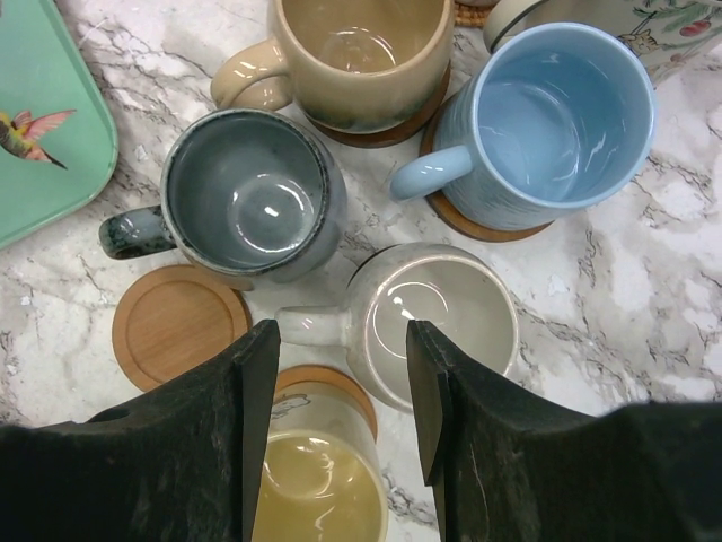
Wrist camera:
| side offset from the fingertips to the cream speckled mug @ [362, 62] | Right by 1.0 cm |
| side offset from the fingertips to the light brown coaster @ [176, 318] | Left by 11.4 cm |
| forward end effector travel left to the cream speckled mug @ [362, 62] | 20.8 cm |
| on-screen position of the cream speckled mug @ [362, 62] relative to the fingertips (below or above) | Above |
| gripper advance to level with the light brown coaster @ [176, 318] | 8.3 cm |
